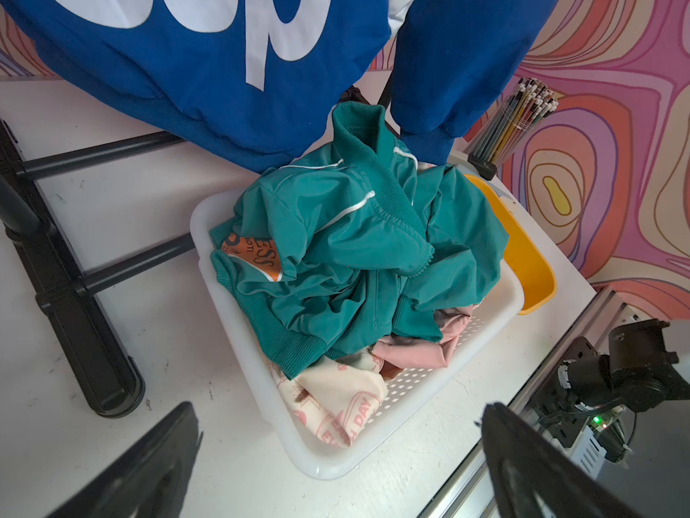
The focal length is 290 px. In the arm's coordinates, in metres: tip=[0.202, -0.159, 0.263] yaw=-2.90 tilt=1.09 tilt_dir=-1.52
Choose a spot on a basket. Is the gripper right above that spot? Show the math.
Basket: pixel (324, 466)
Where the gripper would land: (251, 448)
Gap right in the picture ≈ 0.043 m
Gap up in the picture ≈ -0.014 m
Picture right, in the arm's axes = (cos(yaw), sin(yaw)) = (cos(-2.90), sin(-2.90)) = (-0.971, -0.239)
Picture up, in the arm's axes = (-sin(yaw), cos(yaw)) = (0.239, -0.971)
Move = gap right * picture right + gap up * picture up = 0.043 * (-0.971, -0.239) + (-0.014) * (0.239, -0.971) = (-0.045, 0.003) m
Goal = tip + move = (0.202, -0.159) + (-0.045, 0.003) = (0.157, -0.156) m
Length of the move = sqrt((-0.045)^2 + 0.003^2) = 0.045 m
Lined up (within 0.02 m)? 0.045 >= 0.02, so no
